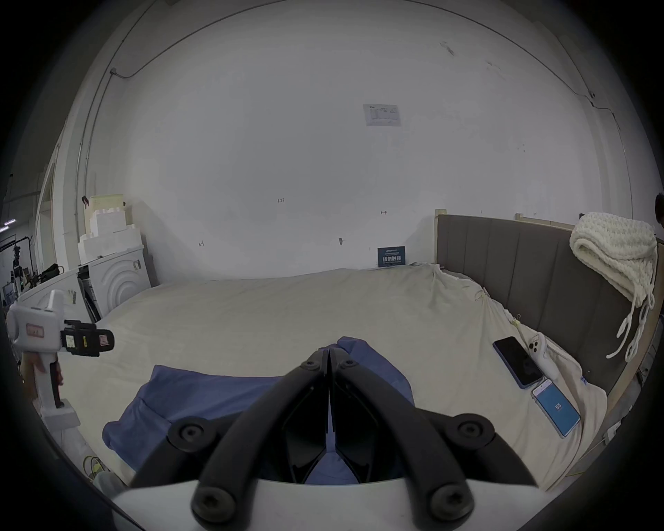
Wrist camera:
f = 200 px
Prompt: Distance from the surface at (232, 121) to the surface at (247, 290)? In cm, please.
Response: 111.9 cm.

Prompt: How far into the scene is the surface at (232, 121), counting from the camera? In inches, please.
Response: 38.3 in.

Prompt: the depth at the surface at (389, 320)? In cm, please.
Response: 57.9 cm.

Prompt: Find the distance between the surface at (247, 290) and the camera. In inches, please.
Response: 37.4 in.

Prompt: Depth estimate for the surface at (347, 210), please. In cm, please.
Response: 112.8 cm.

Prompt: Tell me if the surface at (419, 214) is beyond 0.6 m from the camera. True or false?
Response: True.

